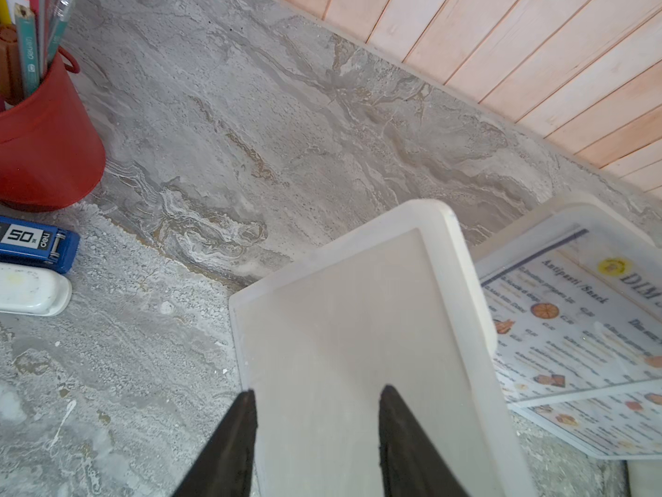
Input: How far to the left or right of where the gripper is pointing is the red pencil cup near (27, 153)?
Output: left 18.1cm
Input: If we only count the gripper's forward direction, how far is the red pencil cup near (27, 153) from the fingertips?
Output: about 13.2cm
